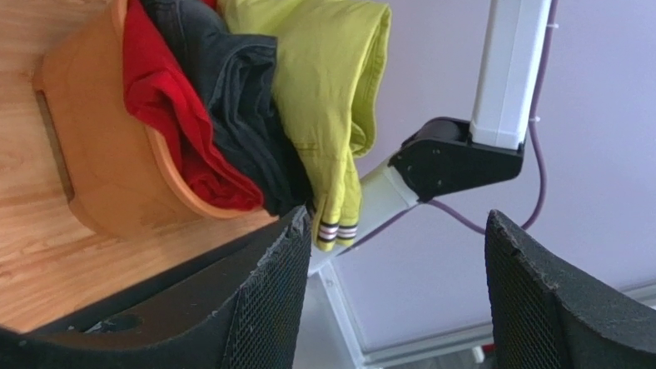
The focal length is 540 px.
**Question:** Okay, the spot at pixel 280,92 versus the spot at pixel 603,206: which one's closer to the camera? Reply in plain English.
**Answer:** The spot at pixel 280,92 is in front.

**Question:** Say the depth of the spot at pixel 109,209. (in inches) Reply in plain English.
**Answer:** The camera is 23.8 in from the spot at pixel 109,209.

**Question:** What is the depth value of the spot at pixel 50,89, in inches? Reply in plain English.
**Answer:** 24.2 in, roughly.

